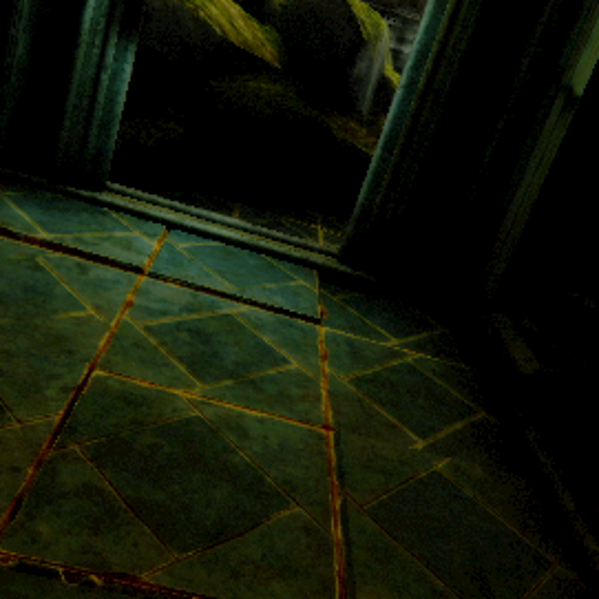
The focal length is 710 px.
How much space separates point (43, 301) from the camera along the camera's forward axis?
3.55 meters

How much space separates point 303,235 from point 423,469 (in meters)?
4.61

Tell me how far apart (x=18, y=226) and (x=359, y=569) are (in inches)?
112

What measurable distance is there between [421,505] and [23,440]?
1.56 meters

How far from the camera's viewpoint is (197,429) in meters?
2.99

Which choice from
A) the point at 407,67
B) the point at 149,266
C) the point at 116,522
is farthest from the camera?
the point at 407,67

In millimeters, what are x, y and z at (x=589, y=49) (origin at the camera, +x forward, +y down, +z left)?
(3934, -1429, -1653)

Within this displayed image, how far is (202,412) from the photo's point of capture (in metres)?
3.11

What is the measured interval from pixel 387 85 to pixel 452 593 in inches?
433

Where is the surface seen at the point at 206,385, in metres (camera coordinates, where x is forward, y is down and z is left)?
(3.31, 0.39, 0.43)

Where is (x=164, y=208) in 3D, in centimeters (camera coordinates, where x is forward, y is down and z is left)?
(517, -67, 98)

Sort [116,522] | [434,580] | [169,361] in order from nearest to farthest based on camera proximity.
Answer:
[116,522], [434,580], [169,361]

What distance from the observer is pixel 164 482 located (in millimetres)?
2640

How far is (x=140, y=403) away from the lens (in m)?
3.03

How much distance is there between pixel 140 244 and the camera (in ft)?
14.7

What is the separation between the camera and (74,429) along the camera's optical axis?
275 centimetres

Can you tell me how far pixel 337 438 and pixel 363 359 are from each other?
0.93m

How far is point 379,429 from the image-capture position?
3426 millimetres

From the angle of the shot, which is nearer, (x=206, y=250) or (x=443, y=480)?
(x=443, y=480)

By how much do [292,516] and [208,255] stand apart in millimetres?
2342

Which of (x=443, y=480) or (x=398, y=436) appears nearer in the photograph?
(x=443, y=480)

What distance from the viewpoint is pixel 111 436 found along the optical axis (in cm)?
278

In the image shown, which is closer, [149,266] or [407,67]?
[149,266]
